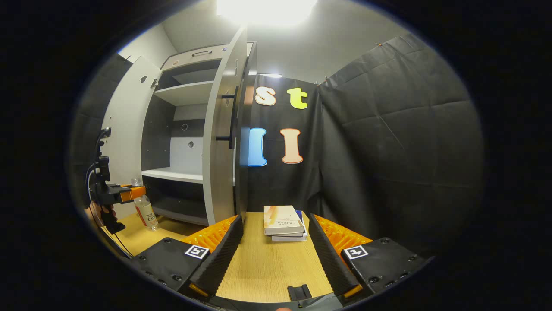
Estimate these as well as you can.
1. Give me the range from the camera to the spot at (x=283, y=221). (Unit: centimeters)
About 61.7 centimeters.
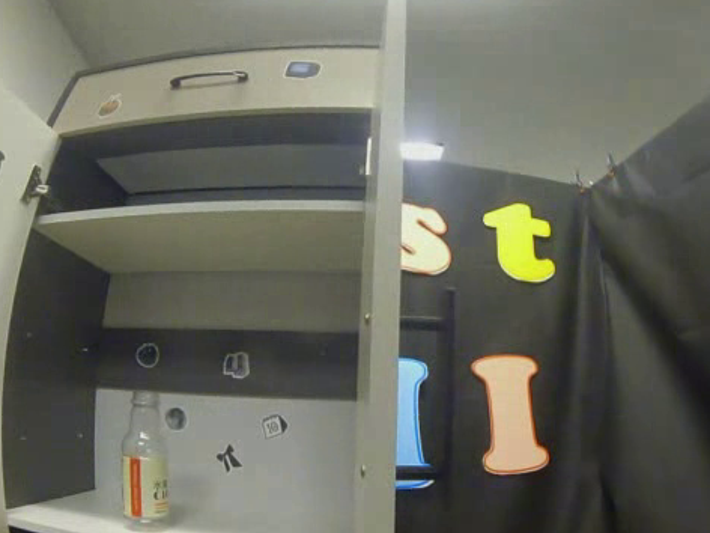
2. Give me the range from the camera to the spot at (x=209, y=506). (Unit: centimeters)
About 71.0 centimeters.
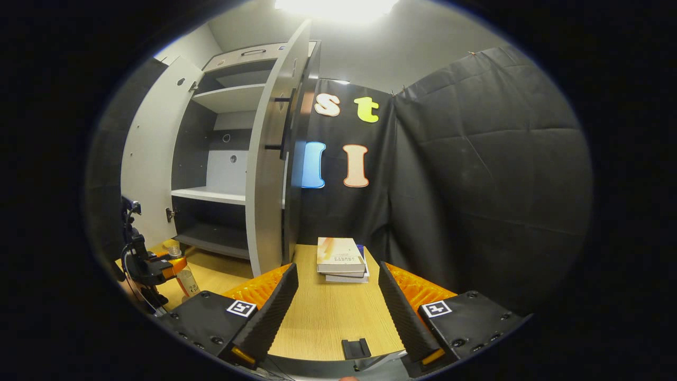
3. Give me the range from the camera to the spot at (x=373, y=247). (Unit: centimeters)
About 115.1 centimeters.
